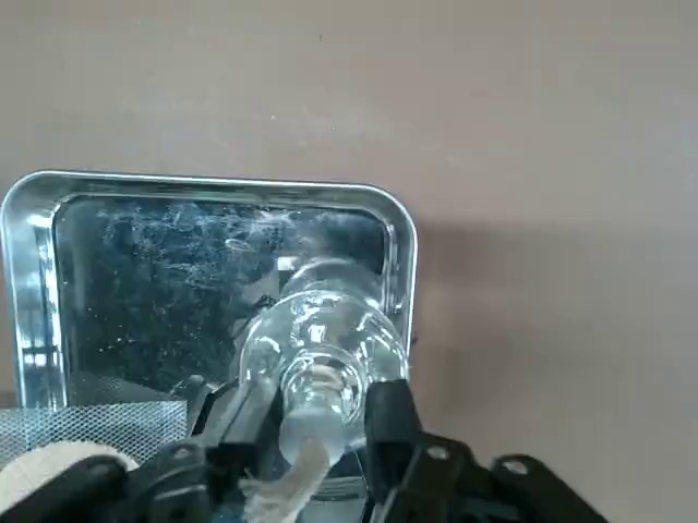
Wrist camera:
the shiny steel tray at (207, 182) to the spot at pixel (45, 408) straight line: 0.152 m
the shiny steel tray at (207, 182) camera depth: 0.201 m
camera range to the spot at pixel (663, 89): 0.206 m
